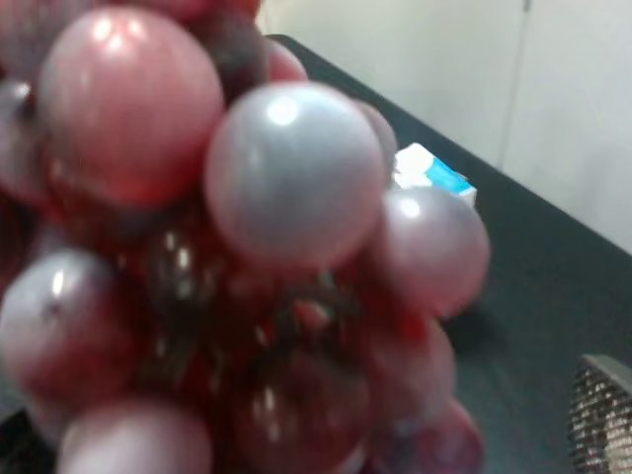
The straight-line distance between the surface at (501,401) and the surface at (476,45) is 29.2 cm.
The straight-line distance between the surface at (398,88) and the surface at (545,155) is 17.5 cm.
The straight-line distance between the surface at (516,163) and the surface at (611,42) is 13.9 cm.
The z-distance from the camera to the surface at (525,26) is 46.3 cm.
